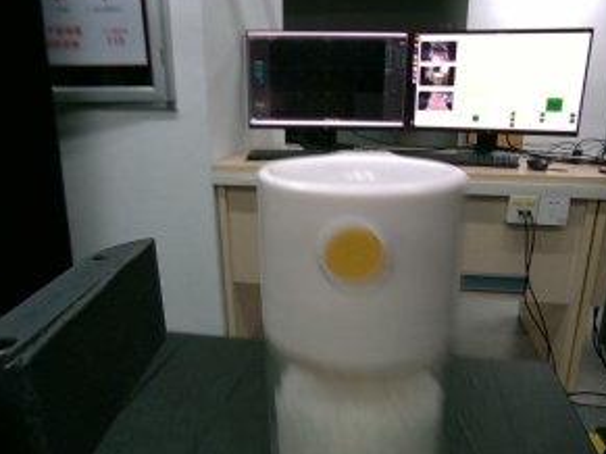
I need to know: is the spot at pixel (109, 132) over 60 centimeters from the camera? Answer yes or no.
yes
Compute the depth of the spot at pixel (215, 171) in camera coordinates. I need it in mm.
It's roughly 1450 millimeters from the lens.
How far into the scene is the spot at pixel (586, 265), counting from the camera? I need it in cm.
Around 127 centimeters.
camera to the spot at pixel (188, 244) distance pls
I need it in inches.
I'd say 60 inches.
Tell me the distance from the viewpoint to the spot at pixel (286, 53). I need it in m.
Roughly 1.64 meters.
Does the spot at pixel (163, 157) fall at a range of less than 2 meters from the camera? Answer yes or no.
yes
